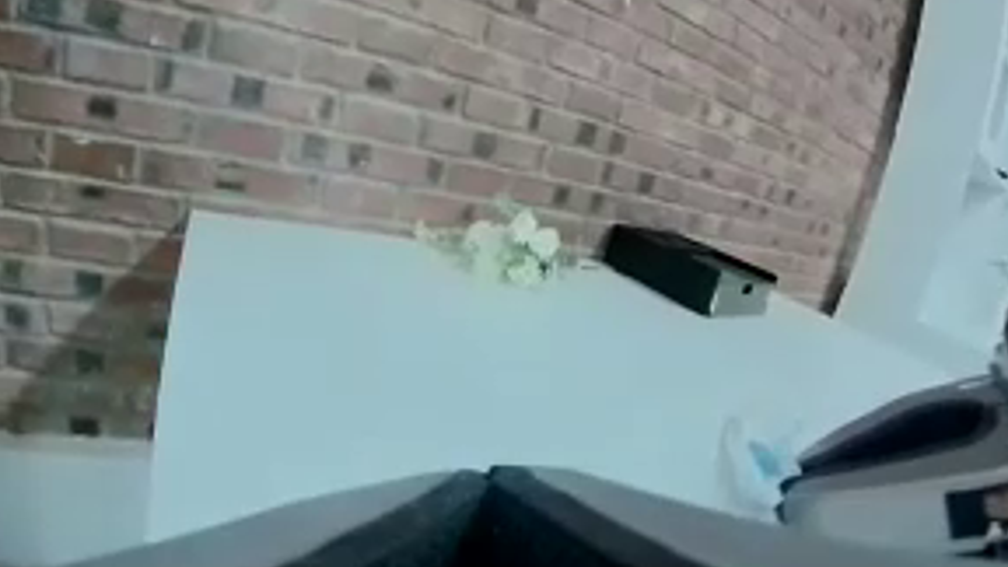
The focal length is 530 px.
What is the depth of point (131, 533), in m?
0.681
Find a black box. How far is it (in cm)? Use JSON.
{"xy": [708, 281], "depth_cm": 82.6}
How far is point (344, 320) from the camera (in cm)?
48.8
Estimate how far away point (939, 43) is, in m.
1.296
